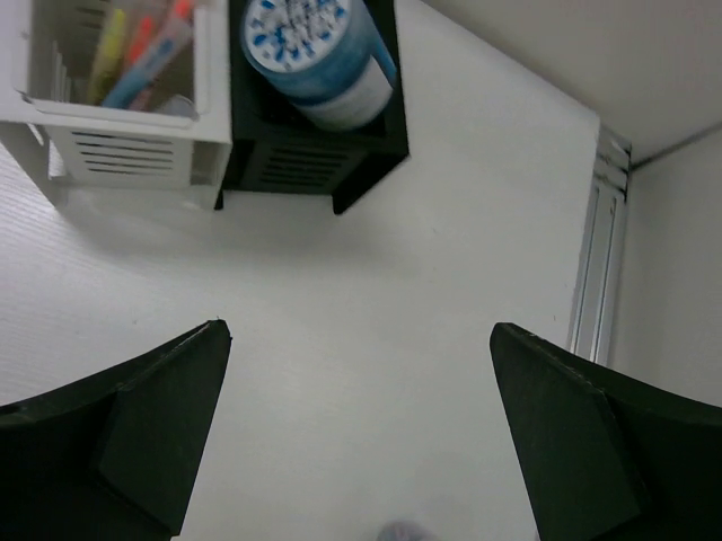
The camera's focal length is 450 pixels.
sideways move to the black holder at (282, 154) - left 48 mm
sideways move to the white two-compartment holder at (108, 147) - left 143 mm
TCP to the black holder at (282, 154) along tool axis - 153 mm
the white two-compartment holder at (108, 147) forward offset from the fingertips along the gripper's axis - 134 mm
